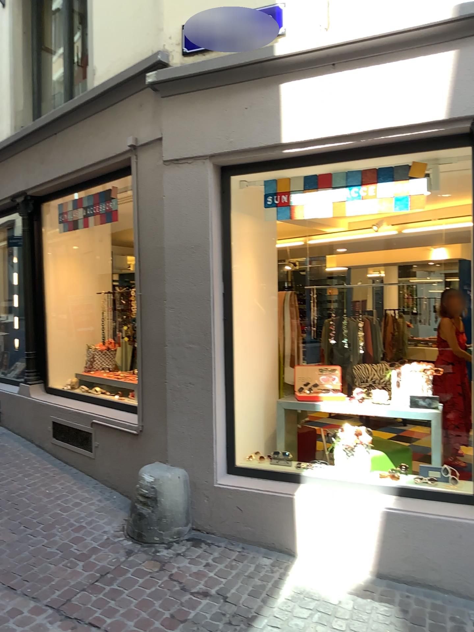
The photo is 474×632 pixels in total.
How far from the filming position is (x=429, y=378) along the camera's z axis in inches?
149

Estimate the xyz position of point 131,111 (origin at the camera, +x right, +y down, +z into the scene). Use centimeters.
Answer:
(-82, -156, 403)

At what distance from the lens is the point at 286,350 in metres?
4.50

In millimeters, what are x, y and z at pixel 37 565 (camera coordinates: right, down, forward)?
(-1236, 1545, 3238)

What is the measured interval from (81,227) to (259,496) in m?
2.98

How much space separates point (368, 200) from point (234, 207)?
99 centimetres

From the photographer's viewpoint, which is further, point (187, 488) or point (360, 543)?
point (187, 488)

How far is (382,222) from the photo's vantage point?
3.38 m

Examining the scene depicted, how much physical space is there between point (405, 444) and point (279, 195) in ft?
6.89

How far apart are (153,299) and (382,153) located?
1863 millimetres

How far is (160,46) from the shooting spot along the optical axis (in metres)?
3.82

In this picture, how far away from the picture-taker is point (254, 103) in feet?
11.4

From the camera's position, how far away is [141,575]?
316 cm

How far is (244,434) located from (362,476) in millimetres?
942

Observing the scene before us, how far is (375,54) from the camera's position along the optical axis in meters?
3.18

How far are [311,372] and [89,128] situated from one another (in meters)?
2.81

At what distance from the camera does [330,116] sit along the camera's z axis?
129 inches

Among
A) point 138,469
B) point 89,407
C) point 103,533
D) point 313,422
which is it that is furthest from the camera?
point 89,407

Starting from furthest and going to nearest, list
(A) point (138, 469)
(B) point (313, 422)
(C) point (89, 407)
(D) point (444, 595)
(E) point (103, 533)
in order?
(C) point (89, 407)
(B) point (313, 422)
(A) point (138, 469)
(E) point (103, 533)
(D) point (444, 595)

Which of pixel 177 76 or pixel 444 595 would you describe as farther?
pixel 177 76

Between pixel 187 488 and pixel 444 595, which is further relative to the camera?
pixel 187 488

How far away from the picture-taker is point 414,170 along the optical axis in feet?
11.3

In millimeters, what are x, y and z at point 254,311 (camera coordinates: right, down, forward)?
(129, -24, 4160)
